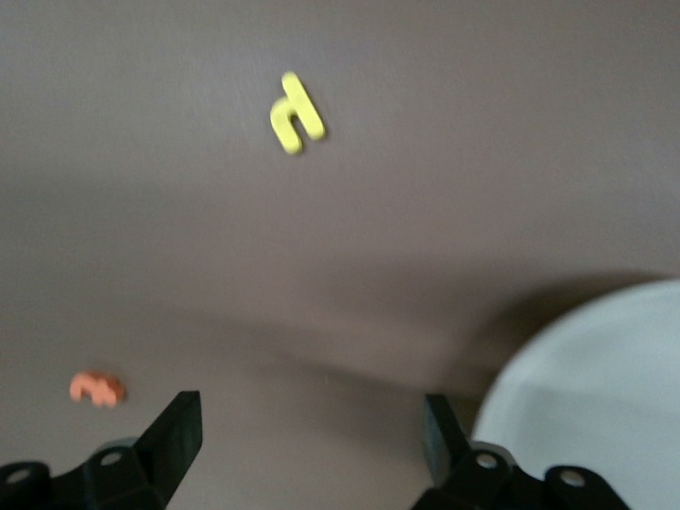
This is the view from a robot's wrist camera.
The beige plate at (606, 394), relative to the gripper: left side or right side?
right
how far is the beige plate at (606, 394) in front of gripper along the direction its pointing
4.4cm
